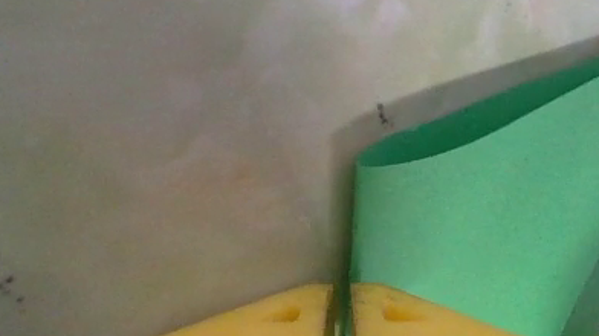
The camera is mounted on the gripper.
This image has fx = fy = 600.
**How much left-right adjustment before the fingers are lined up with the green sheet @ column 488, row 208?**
right 2.8 cm

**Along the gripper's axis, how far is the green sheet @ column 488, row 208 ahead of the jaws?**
2.1 cm

